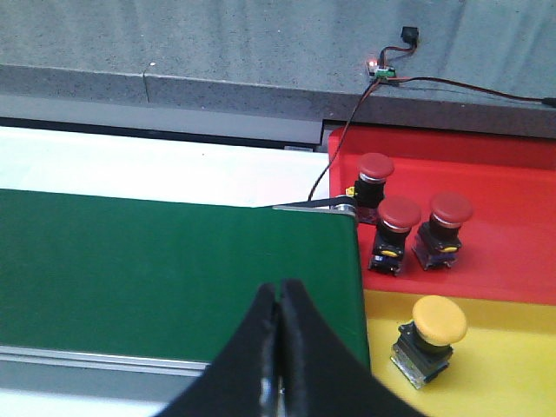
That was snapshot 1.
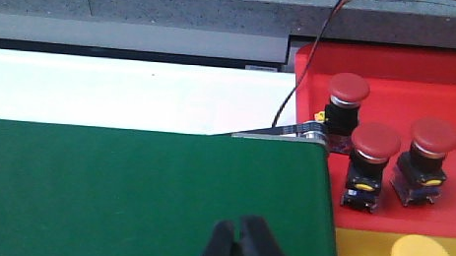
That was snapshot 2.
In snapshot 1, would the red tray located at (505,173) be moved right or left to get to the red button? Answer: Left.
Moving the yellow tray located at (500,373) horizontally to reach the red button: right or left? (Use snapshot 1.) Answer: Left.
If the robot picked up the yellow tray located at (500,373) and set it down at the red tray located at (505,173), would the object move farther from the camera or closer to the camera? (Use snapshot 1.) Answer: Farther.
